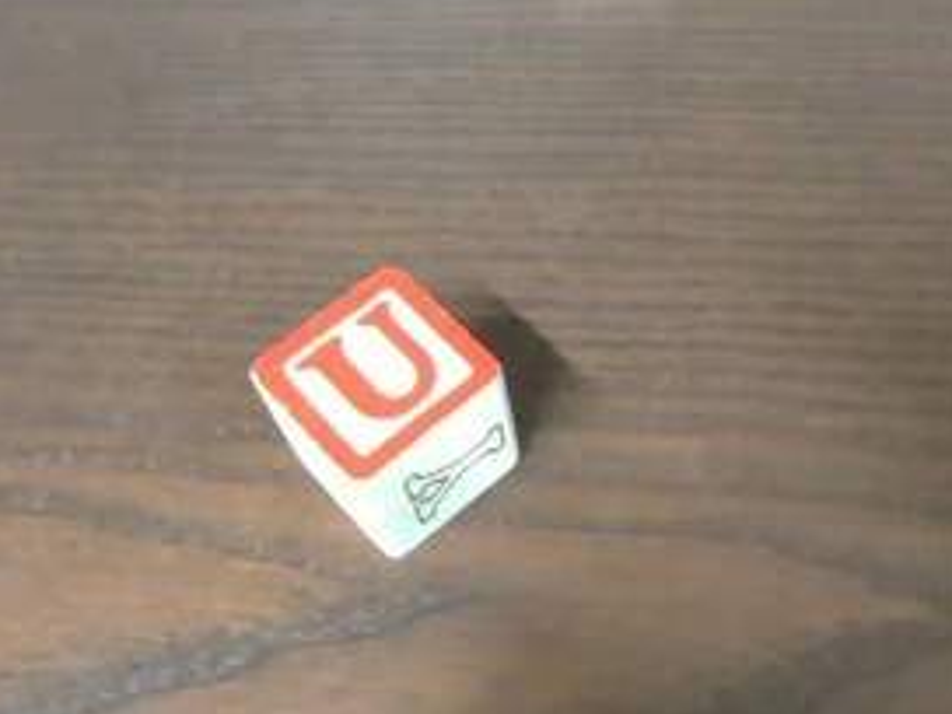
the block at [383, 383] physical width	3.3 cm.
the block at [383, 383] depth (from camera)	17.8 cm.
